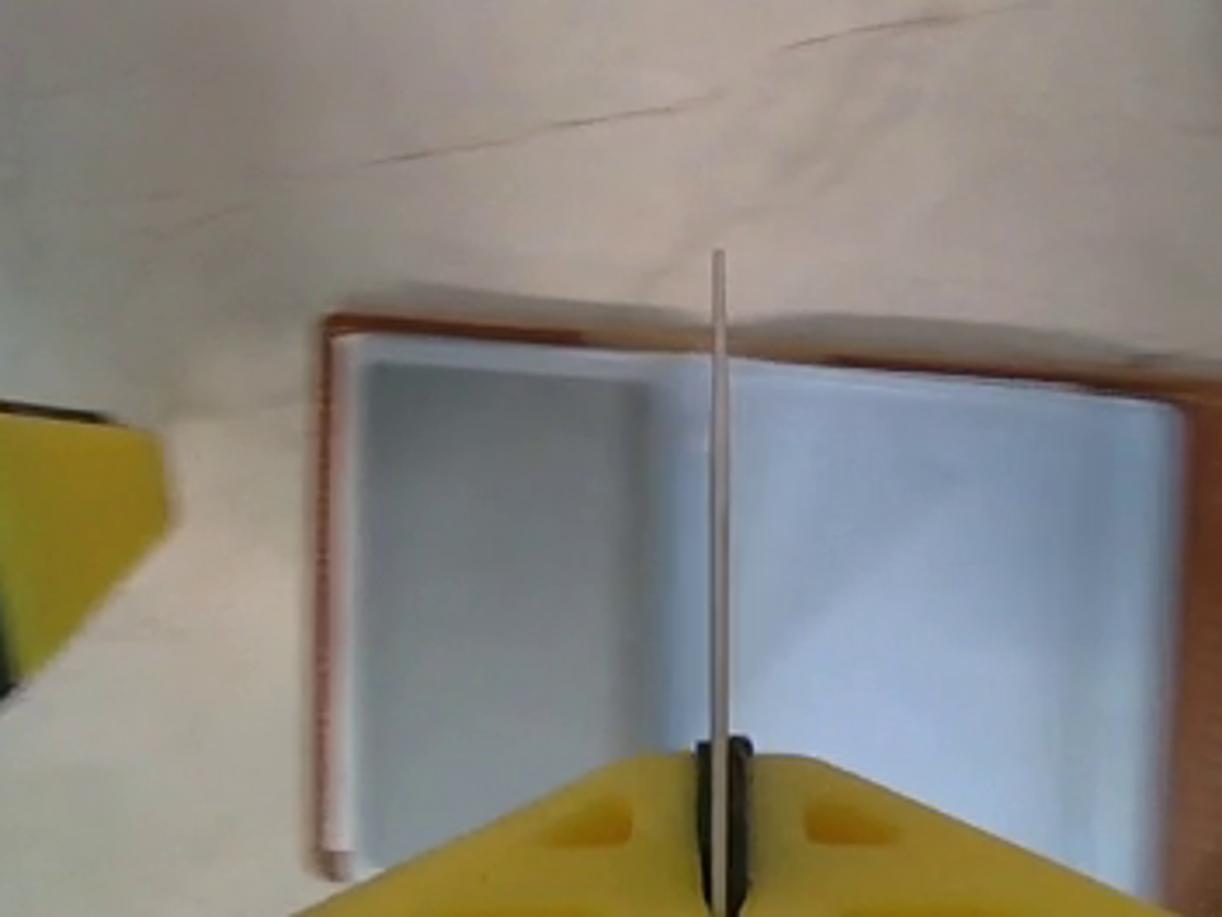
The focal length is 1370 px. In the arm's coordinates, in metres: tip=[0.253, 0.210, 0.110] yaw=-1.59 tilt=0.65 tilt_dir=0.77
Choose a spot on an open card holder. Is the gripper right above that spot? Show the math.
Open card holder: pixel (966, 609)
Going straight down, the gripper lands at: (1066, 578)
Error right in the image ~ -0.013 m
Error up in the image ~ -0.005 m
Image right, in the arm's axes = (cos(yaw), sin(yaw)) = (cos(-1.59), sin(-1.59)) = (-0.019, -1.000)
Image up, in the arm's axes = (-sin(yaw), cos(yaw)) = (1.000, -0.019)
Move = error right * image right + error up * image up = -0.013 * (-0.019, -1.000) + (-0.005) * (1.000, -0.019) = (-0.005, 0.013) m
Target = tip + move = (0.253, 0.210) + (-0.005, 0.013) = (0.248, 0.223) m
Length of the move = sqrt((-0.005)**2 + 0.013**2) = 0.014 m
Lined up (within 0.02 m)? 0.014 < 0.02, so yes
